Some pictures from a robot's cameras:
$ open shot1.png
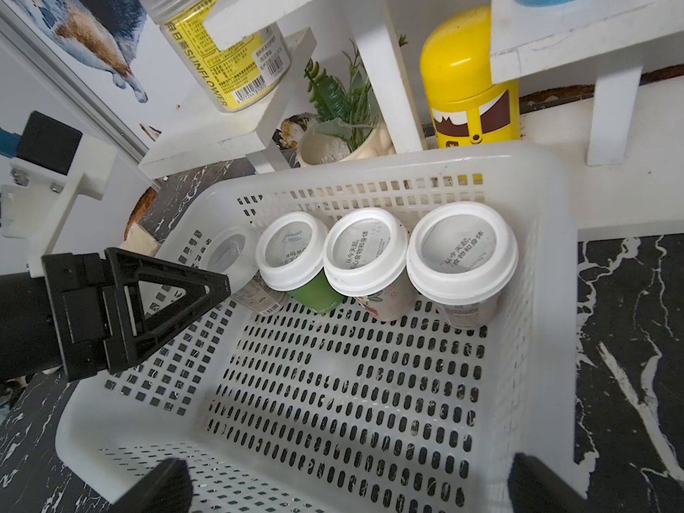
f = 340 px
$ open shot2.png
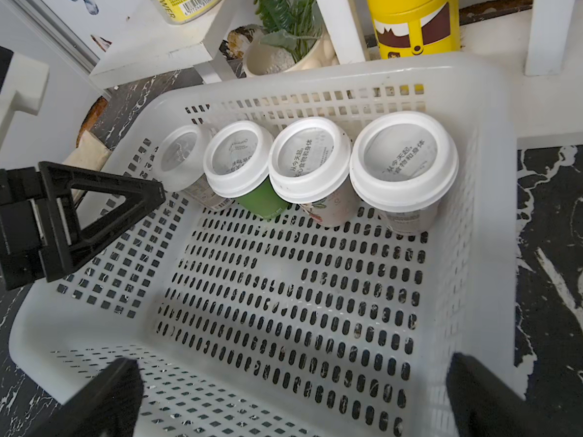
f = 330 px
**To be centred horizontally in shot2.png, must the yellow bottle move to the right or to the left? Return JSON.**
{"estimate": "left"}

